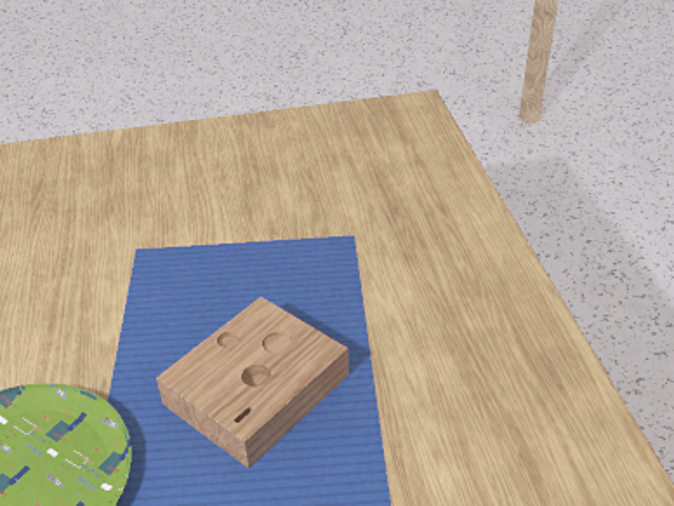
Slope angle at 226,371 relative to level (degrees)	0°
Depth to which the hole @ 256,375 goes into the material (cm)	1.6cm
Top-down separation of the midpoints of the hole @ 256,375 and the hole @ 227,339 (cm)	6.0cm
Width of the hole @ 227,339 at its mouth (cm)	2.3cm
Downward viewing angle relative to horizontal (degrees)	40°
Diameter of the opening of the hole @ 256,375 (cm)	2.9cm
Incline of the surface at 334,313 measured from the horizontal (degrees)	0°
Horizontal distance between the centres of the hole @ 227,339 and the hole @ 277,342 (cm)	5.2cm
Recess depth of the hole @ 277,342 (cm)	0.5cm
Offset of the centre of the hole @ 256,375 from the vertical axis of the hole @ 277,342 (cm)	4.8cm
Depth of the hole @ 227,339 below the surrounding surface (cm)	0.7cm
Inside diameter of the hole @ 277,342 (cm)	3.1cm
